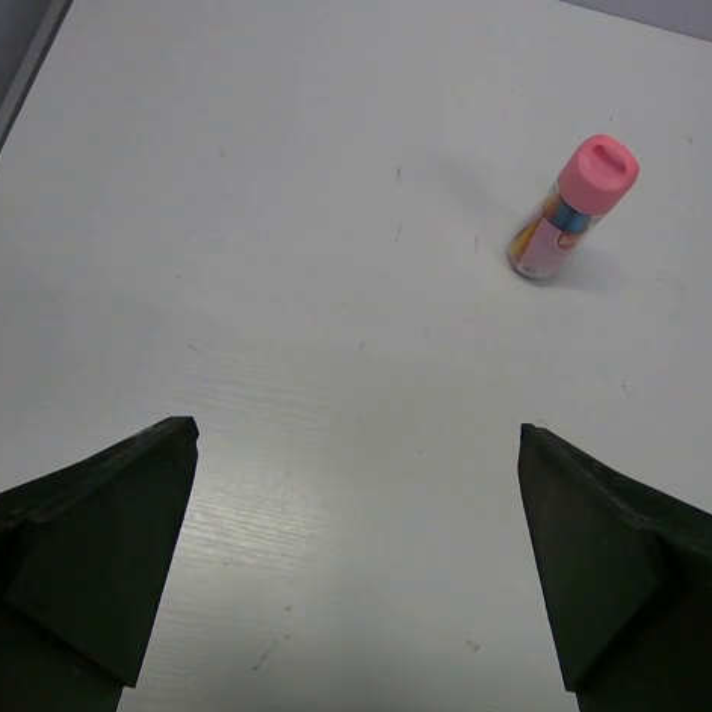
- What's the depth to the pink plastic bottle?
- About 36.6cm
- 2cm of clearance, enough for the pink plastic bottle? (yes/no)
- No
